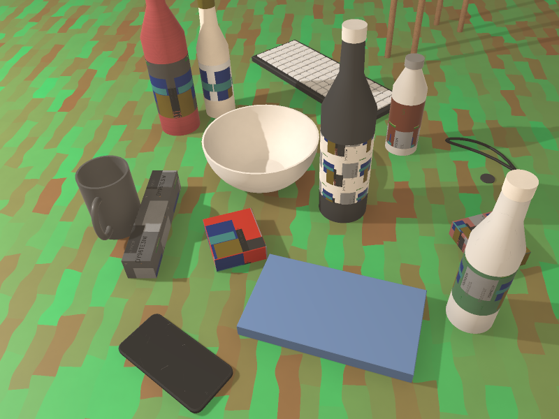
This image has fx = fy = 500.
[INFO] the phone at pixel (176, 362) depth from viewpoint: 61 centimetres
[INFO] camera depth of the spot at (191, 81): 92 centimetres
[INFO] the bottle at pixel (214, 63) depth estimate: 92 centimetres
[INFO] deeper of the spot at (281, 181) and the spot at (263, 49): The spot at (263, 49)
